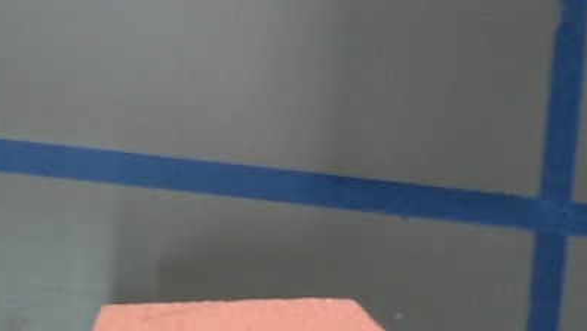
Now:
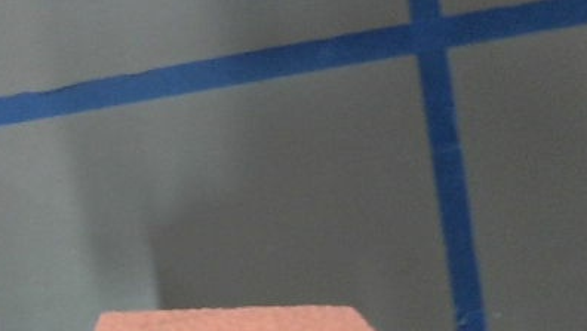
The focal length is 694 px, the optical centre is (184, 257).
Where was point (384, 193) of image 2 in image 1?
out of view
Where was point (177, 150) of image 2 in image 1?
out of view
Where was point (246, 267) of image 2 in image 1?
out of view
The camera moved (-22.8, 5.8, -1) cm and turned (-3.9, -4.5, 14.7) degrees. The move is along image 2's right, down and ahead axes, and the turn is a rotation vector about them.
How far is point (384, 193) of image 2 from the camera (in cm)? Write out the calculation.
In image 1: out of view, so can't triangulate
Depth by eye ~ 23.1 cm
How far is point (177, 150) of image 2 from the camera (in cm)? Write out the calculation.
In image 1: out of view, so can't triangulate
Depth by eye ~ 23.5 cm
